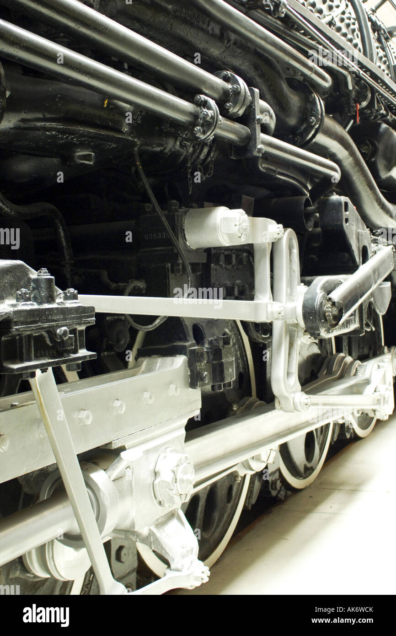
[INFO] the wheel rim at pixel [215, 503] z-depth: 4.80 m
